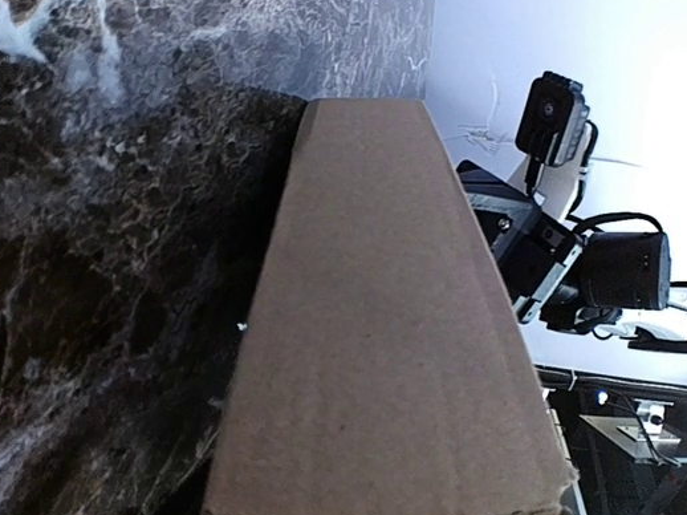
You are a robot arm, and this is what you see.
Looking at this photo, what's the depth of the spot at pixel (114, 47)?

3.2 inches

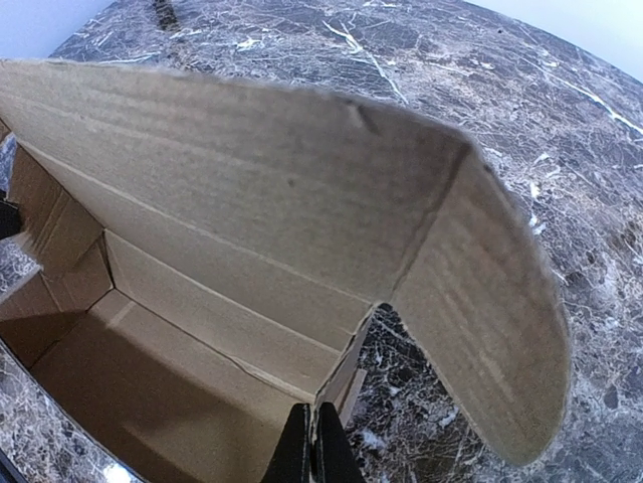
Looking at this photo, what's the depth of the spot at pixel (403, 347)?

7.6 inches

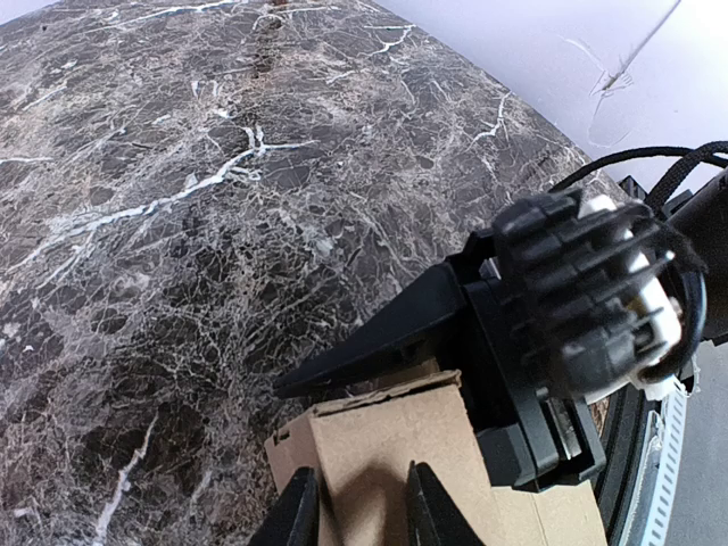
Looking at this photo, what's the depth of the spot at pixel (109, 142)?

8.7 inches

